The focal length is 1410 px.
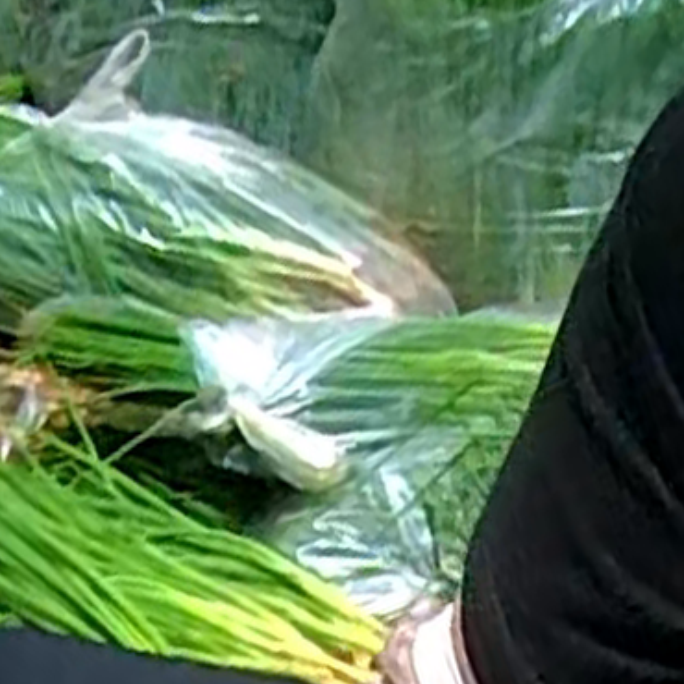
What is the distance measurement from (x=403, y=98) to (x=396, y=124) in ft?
0.081

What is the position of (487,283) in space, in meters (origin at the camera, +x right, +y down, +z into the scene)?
(0.133, -0.054, 1.331)

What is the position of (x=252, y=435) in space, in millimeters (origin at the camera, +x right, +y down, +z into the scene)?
(-66, 68, 1037)

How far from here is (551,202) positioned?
1315 millimetres

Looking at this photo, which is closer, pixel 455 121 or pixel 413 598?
pixel 413 598

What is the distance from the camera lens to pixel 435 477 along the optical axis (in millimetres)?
1001

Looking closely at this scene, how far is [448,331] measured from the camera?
3.747 feet

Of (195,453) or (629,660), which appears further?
(195,453)

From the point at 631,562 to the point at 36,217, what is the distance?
95.8 cm

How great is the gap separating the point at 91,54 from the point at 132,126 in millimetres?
328

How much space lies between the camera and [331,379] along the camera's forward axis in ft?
3.503

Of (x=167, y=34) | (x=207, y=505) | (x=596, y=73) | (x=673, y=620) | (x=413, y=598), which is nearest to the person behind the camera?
(x=673, y=620)

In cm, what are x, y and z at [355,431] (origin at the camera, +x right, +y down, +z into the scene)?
(1.0, 6.6, 104.3)

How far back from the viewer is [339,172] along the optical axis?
136.2 centimetres

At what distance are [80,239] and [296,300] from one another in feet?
0.624

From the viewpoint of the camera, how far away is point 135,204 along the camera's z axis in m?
1.175

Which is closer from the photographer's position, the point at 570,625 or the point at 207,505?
the point at 570,625

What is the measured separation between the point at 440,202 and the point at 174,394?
1.302 feet

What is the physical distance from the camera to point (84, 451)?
1.057 m

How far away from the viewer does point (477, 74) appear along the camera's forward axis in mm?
1284

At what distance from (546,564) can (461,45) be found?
1022 mm

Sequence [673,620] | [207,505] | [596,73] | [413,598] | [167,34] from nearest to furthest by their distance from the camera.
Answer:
[673,620], [413,598], [207,505], [596,73], [167,34]

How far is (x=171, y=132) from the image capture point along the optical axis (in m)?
1.295
